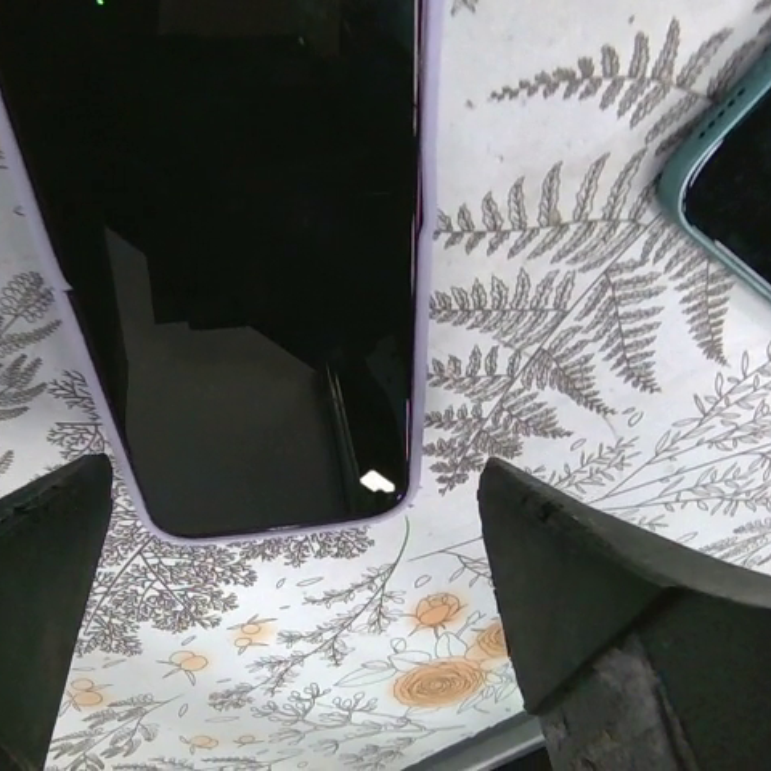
Is the phone at (244, 140) within a radius of 40mm around the gripper fingertips? (Y/N)
N
Is the lilac case at (428, 105) within a radius of 100mm around the gripper fingertips? (Y/N)
Y
